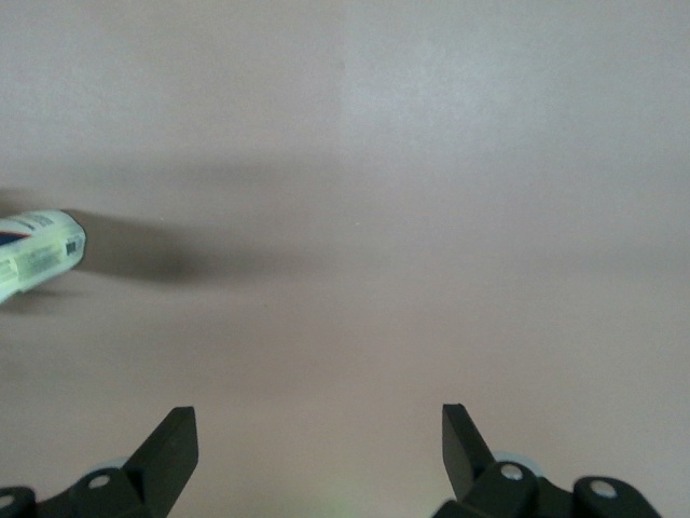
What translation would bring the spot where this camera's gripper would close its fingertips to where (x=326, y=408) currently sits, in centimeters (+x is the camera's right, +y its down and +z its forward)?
(-1.8, 14.2, 40.6)

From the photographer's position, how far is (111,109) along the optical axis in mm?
450

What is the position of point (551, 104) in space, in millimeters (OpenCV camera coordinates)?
(224, -172, 455)

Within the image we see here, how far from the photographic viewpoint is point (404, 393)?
56.4cm

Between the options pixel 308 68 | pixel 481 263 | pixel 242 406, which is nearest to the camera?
pixel 308 68

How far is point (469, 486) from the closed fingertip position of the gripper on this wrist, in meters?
0.07

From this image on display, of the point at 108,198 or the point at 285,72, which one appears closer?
the point at 285,72

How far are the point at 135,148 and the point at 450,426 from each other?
0.46 m

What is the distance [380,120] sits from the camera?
45.7cm

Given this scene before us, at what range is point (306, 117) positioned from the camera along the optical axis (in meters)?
0.46

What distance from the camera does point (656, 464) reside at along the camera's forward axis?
60.8cm

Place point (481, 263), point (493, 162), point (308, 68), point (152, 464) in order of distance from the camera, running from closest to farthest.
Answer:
point (152, 464) → point (308, 68) → point (493, 162) → point (481, 263)

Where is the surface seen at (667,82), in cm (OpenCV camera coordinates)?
(34.9, -19.4, 45.0)

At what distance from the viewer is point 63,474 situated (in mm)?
596

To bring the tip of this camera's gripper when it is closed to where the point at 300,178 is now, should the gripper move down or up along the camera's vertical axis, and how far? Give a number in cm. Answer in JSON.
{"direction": "up", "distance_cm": 15.3}

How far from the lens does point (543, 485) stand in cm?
10.3

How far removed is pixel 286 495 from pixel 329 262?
36.9cm

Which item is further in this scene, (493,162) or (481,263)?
(481,263)

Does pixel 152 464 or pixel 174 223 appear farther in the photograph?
pixel 174 223

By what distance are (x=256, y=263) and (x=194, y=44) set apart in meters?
0.25

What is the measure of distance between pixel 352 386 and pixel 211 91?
399 millimetres

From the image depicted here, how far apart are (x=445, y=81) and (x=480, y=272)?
0.739 ft

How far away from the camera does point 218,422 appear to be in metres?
0.57

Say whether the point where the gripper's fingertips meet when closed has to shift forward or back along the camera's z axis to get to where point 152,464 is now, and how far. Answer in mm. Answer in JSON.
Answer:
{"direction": "back", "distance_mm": 49}

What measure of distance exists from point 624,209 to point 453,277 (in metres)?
0.22

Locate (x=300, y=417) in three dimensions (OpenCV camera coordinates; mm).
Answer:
(-65, 215, 573)

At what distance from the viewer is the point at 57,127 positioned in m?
0.45
